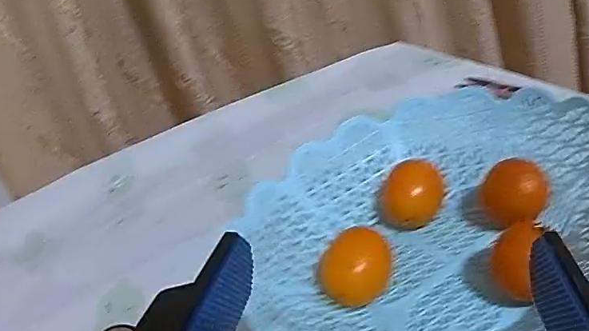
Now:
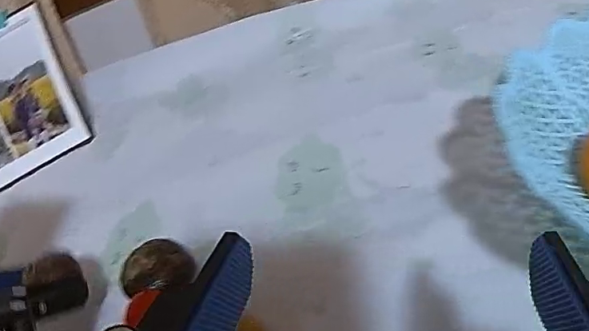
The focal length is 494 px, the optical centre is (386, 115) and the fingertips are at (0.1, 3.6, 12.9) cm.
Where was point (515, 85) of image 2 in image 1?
[254, 215]
